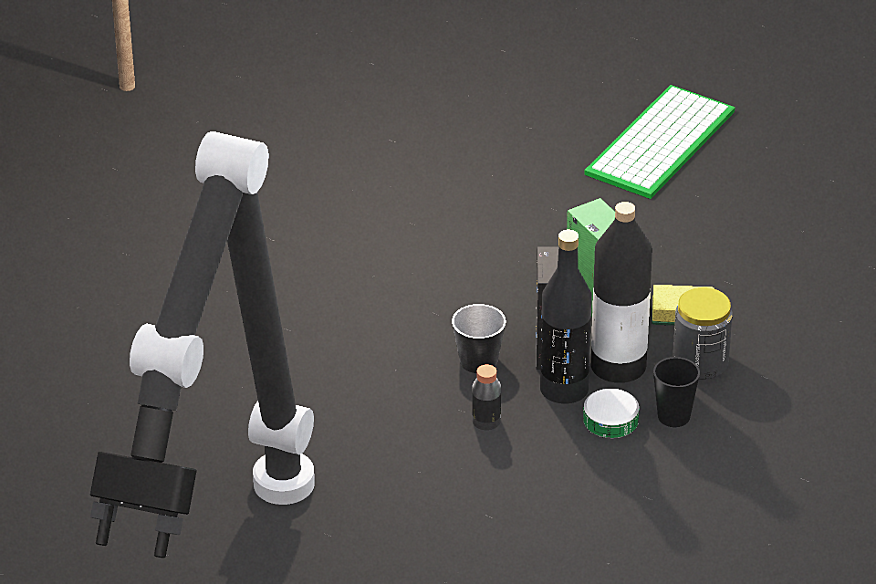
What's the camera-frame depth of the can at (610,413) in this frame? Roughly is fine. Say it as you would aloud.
Four hundred fifty-one centimetres
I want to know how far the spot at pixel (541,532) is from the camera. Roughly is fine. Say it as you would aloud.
Four hundred thirty-six centimetres
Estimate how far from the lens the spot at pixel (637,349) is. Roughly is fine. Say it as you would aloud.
Four hundred fifty-nine centimetres
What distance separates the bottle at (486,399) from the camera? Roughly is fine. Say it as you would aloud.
Four hundred fifty centimetres
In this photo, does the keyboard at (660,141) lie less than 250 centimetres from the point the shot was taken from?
No
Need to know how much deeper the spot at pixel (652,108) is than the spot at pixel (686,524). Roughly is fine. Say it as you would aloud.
Eighty-one centimetres
